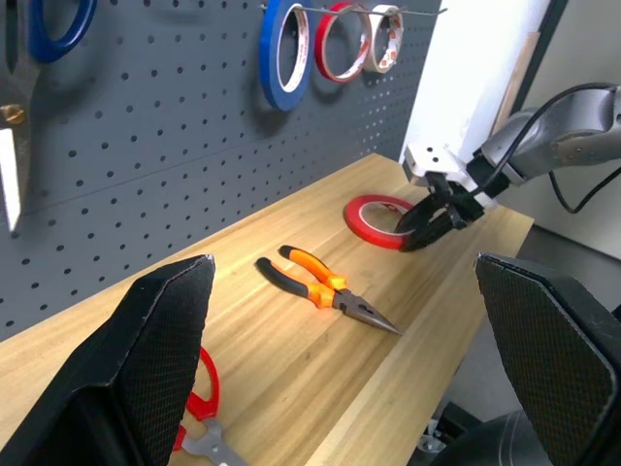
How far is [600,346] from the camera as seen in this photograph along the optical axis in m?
0.062

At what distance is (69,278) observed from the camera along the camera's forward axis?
31.9 centimetres

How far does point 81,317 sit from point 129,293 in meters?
0.312

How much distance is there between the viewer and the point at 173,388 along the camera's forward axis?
0.249 ft

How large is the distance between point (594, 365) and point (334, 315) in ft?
1.067

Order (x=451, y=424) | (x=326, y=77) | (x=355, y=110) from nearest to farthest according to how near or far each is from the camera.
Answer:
(x=326, y=77) < (x=355, y=110) < (x=451, y=424)

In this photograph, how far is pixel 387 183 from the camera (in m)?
0.625

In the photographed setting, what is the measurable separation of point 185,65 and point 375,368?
0.995ft

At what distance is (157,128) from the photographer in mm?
318

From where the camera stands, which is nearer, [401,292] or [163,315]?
[163,315]

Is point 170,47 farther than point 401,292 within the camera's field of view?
No

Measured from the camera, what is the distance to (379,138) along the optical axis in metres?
0.708

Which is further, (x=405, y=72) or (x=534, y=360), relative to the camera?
(x=405, y=72)

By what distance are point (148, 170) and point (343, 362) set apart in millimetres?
240

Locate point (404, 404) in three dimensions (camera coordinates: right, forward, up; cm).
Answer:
(7.9, 31.3, -14.0)

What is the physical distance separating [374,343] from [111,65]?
31.2 centimetres

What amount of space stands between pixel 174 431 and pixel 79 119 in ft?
0.843

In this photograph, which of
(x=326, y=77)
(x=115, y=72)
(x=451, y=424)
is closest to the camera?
(x=115, y=72)

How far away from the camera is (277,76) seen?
1.212 ft

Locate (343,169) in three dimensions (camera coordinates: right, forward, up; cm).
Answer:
(5.8, 64.3, 11.0)

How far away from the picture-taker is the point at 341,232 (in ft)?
1.631

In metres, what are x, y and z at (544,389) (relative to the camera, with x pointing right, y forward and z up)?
(0.046, 0.074, -0.030)

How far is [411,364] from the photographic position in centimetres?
34.6
